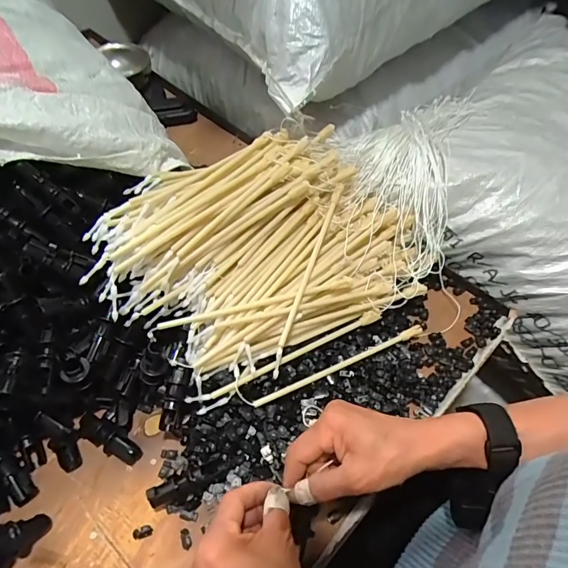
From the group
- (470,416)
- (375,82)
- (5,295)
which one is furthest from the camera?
(375,82)

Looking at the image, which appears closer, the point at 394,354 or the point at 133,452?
the point at 133,452

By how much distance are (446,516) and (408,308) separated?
0.22 meters

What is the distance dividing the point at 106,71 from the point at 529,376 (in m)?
0.71

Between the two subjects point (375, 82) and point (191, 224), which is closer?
point (191, 224)

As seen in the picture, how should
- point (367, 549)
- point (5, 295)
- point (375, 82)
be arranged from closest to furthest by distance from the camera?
point (5, 295) < point (367, 549) < point (375, 82)

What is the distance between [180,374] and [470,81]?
2.395 ft

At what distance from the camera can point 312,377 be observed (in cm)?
42.0

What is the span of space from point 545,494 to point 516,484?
47mm

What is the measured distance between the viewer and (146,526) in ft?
1.17

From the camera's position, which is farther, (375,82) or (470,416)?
(375,82)

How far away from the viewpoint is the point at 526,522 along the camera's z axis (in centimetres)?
22.7

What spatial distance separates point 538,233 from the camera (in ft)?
1.62

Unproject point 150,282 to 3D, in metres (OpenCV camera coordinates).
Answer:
(-0.126, -0.001, 0.394)

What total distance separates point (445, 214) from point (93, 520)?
0.49m

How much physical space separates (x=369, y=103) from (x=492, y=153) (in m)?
0.25

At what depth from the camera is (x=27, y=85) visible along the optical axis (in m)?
0.43

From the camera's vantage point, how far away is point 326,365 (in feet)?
1.43

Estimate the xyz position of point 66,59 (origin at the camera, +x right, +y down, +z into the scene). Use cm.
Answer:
(-26.3, -27.1, 50.2)

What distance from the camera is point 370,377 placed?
1.415ft

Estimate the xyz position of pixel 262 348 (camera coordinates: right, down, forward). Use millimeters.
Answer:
(-21, 65, 419)

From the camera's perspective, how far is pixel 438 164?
524 millimetres

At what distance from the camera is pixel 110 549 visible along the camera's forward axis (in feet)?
1.16
